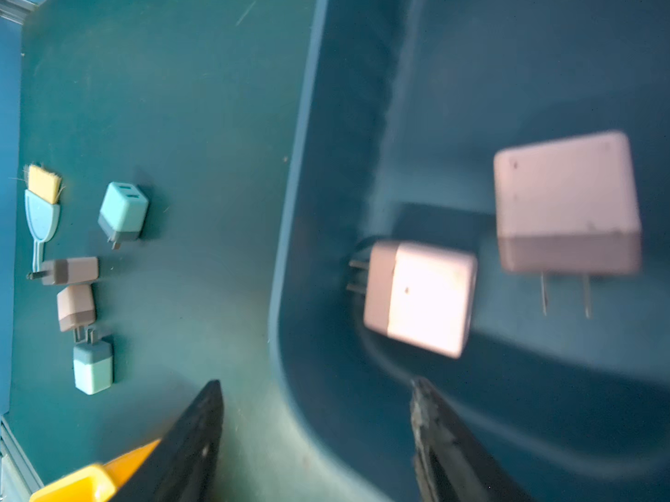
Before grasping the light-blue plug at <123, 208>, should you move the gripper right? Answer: no
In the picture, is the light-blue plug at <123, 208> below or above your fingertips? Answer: above
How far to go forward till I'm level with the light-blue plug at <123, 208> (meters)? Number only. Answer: 0.214
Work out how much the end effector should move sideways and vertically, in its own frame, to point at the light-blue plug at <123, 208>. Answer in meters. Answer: left 0.183, down 0.031
